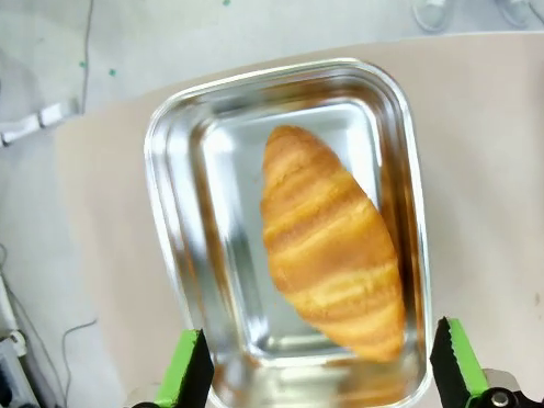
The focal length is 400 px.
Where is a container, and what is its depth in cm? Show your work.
Pixel: (168, 224)
Opposite edges: (164, 259), (425, 226)
Span in the image = sqrt((425 - 164)**2 + (259 - 226)**2) = 263 px
True span ~ 13.0 cm
Distance from the camera = focal length * true span / span in the image = 400 * 13.0 / 263 = 19.8 cm
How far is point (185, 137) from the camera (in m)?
0.208
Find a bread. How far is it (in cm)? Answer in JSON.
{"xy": [330, 245], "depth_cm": 19.4}
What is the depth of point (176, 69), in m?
1.122
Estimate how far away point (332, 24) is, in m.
1.019
